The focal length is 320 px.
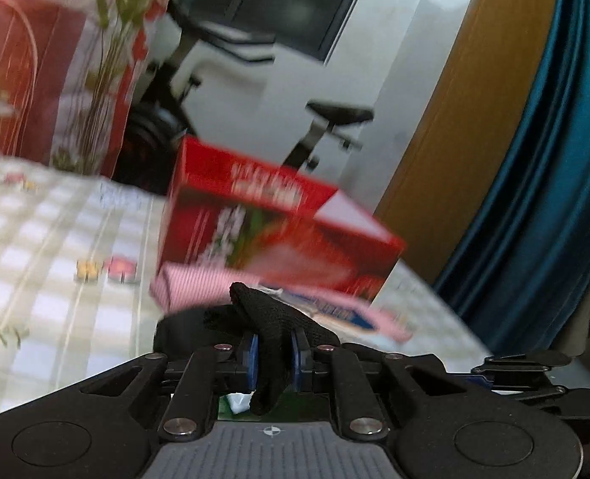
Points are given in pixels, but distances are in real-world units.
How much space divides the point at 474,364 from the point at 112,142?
1137mm

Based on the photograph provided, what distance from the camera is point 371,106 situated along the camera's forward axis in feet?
4.43

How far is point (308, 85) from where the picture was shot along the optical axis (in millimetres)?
1299

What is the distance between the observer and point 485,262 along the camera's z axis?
0.91 metres

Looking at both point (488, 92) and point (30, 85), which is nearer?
point (30, 85)

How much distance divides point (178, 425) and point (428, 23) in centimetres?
145.3

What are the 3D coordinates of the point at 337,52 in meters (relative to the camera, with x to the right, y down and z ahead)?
(0.201, -0.845, 1.245)

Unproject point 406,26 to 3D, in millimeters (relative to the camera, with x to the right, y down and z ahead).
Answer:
(542, -1016, 1184)

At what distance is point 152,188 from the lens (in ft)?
3.65

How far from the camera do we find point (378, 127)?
4.037ft

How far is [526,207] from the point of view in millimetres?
783

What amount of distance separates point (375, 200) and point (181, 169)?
0.81 m

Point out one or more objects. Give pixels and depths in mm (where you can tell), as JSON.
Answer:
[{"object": "wooden door", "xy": [456, 100], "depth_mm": 770}, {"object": "blue curtain", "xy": [540, 163]}]

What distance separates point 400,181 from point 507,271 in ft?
1.38

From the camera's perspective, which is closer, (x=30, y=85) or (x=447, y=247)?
(x=30, y=85)

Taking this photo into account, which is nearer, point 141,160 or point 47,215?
point 47,215

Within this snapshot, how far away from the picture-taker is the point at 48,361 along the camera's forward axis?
182 millimetres

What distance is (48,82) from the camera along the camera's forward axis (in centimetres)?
45.1
